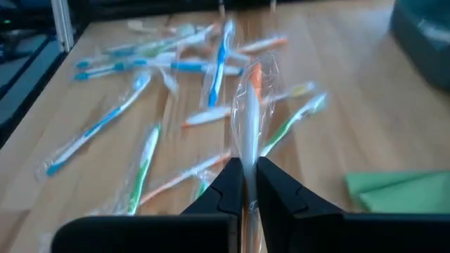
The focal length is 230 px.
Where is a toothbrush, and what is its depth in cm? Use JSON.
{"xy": [144, 77], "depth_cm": 35.3}
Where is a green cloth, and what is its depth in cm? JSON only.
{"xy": [406, 192], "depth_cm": 21.4}
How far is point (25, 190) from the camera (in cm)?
27.1
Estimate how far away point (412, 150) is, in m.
0.254
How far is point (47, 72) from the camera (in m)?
0.413
